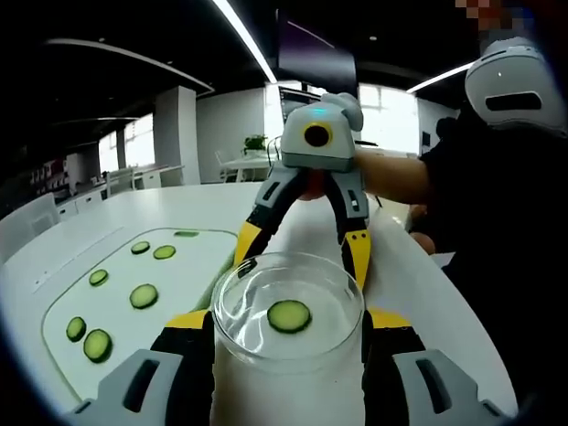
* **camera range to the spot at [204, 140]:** 4.467 m.
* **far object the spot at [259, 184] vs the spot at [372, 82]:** The spot at [372, 82].
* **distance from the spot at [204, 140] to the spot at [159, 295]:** 5.135 m.
